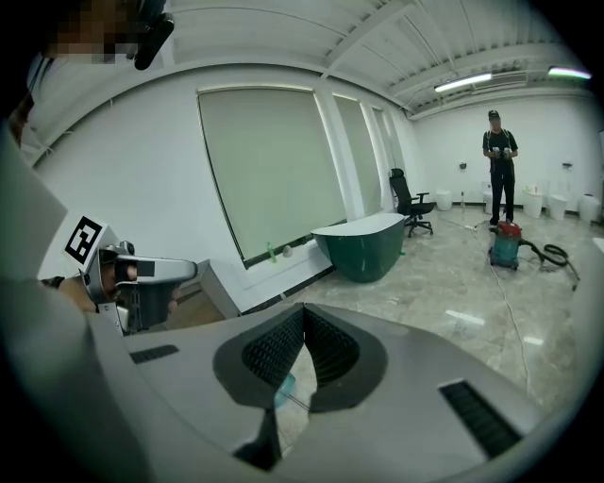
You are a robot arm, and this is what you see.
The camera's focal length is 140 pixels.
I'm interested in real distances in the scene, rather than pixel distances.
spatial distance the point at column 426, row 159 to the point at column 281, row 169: 416.9 centimeters
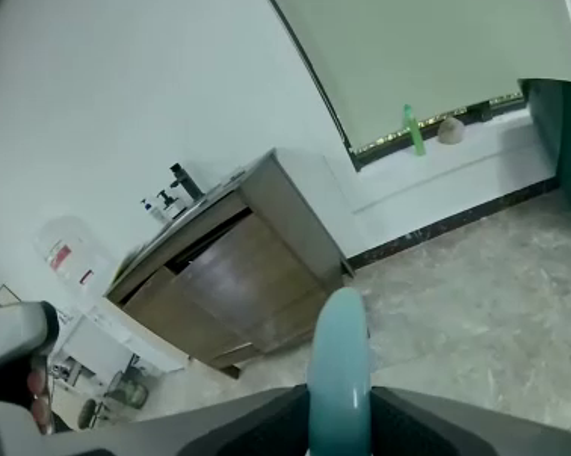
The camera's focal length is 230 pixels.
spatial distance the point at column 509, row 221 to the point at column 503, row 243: 19.8 centimeters
